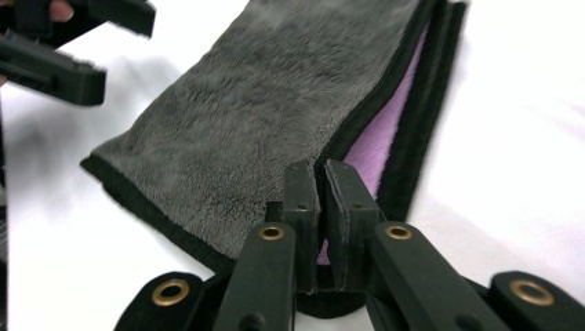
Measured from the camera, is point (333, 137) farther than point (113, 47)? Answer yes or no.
No.

